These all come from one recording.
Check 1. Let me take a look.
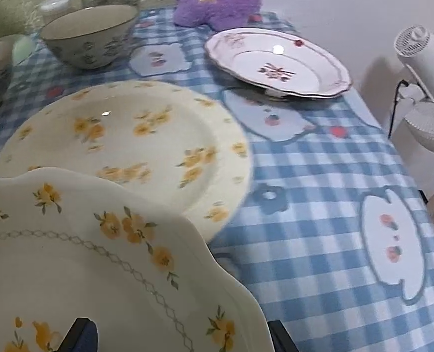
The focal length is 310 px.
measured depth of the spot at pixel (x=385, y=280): 20cm
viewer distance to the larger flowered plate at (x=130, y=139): 27cm
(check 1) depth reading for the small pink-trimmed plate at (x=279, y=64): 39cm
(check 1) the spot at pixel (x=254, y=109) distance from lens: 32cm
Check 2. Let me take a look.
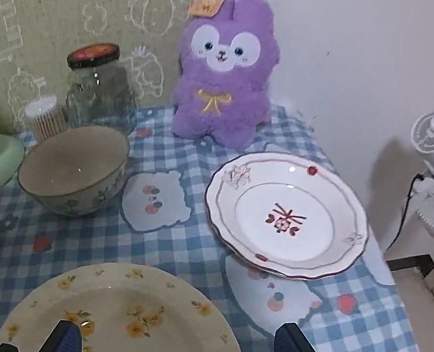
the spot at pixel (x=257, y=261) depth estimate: 26cm
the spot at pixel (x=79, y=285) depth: 23cm
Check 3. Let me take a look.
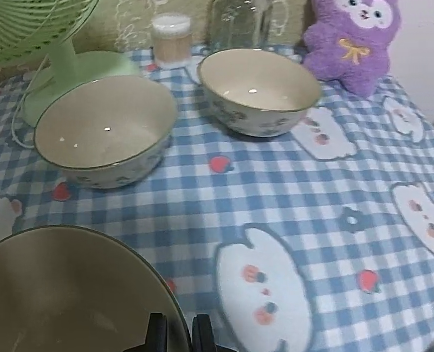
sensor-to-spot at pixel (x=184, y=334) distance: 11cm
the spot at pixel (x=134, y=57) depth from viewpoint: 45cm
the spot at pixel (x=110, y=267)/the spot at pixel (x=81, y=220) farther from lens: the spot at pixel (x=81, y=220)
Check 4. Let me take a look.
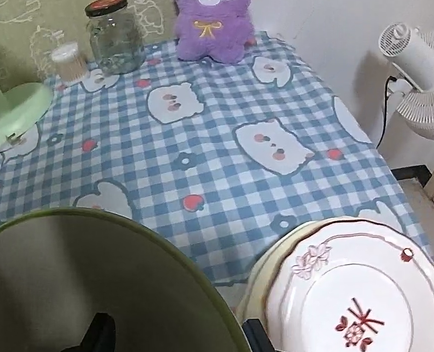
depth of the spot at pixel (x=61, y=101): 49cm
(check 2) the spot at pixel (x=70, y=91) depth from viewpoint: 37cm
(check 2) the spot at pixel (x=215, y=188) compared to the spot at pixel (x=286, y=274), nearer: the spot at pixel (x=286, y=274)
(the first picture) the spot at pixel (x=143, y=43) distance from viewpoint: 42cm
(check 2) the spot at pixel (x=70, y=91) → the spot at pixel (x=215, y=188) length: 24cm
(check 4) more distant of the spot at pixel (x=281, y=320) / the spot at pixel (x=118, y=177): the spot at pixel (x=118, y=177)
